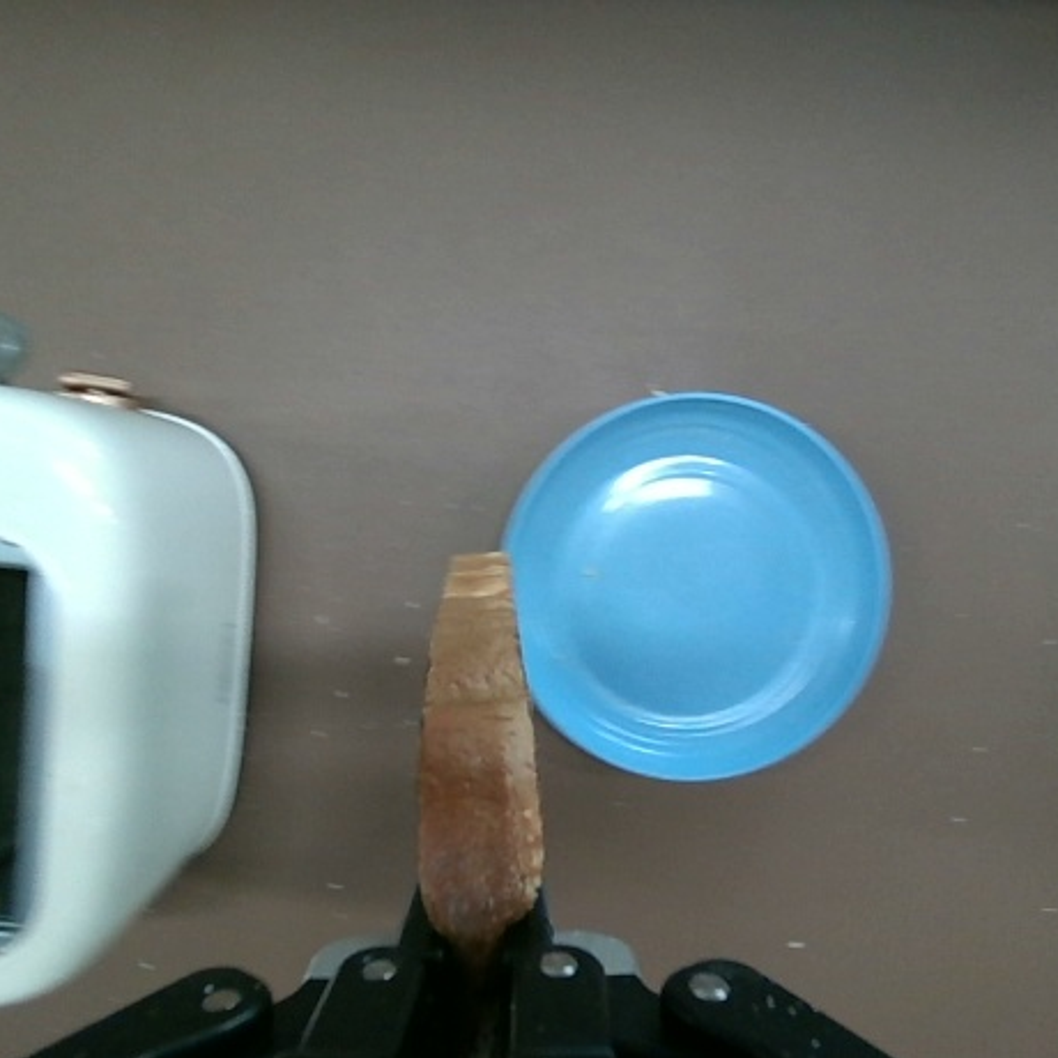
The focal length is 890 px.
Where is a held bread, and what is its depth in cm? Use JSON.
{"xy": [481, 785], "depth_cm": 12.6}
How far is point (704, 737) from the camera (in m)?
0.472
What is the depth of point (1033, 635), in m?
0.492
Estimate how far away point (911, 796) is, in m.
0.494
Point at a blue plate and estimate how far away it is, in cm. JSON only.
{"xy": [693, 587], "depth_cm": 47.2}
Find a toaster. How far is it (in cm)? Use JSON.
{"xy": [120, 693], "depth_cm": 31.3}
